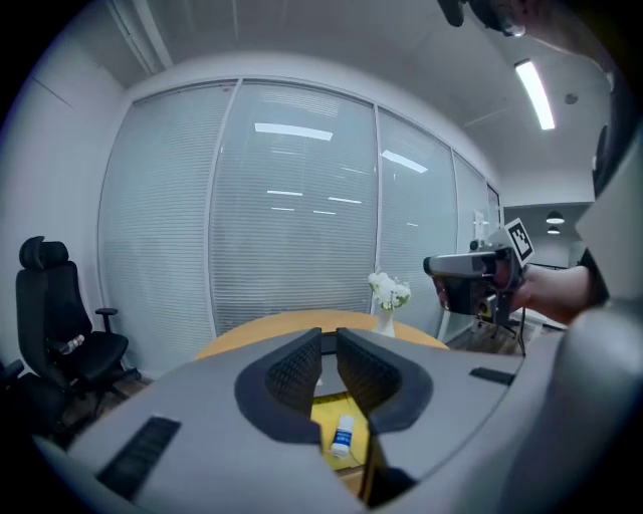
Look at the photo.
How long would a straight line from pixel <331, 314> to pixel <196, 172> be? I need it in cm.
121.8
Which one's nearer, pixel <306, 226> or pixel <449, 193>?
pixel <306, 226>
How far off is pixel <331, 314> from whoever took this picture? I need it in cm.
89.6
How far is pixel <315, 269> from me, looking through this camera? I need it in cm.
96.0
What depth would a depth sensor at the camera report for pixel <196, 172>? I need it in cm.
69.2
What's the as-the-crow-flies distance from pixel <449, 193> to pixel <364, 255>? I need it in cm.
126.8
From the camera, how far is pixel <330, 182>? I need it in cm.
93.2
